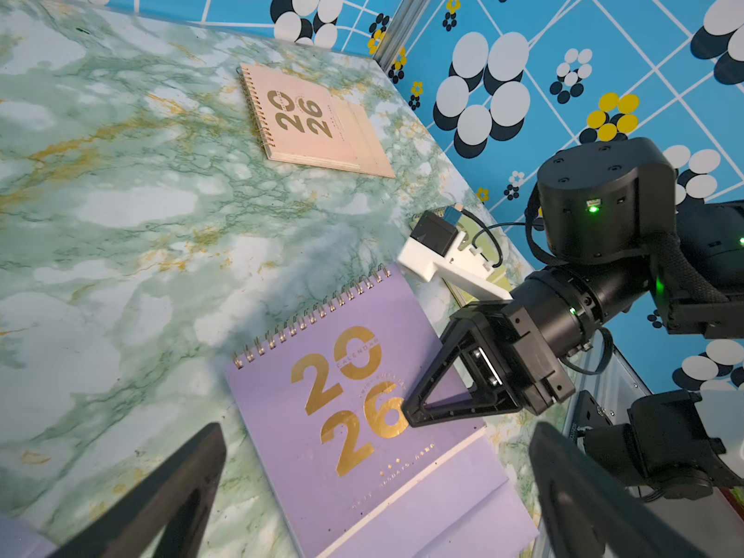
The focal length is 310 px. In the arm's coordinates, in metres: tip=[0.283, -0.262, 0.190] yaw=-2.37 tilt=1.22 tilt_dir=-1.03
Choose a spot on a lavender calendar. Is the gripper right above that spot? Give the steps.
Lavender calendar: pixel (358, 471)
Where the gripper would land: (233, 491)
Gap right in the image ≈ 0.072 m
Gap up in the image ≈ 0.011 m
Image right, in the arm's axes = (cos(yaw), sin(yaw)) = (cos(-2.37), sin(-2.37)) = (-0.717, -0.697)
Image up, in the arm's axes = (-sin(yaw), cos(yaw)) = (0.697, -0.717)
Move = gap right × image right + gap up × image up = 0.072 × (-0.717, -0.697) + 0.011 × (0.697, -0.717) = (-0.044, -0.058) m
New position = tip + move = (0.283, -0.262) + (-0.044, -0.058) = (0.239, -0.320) m
Distance to move = √((-0.044)² + (-0.058)²) = 0.073 m
Lined up (within 0.02 m)? 0.073 ≥ 0.02, so no
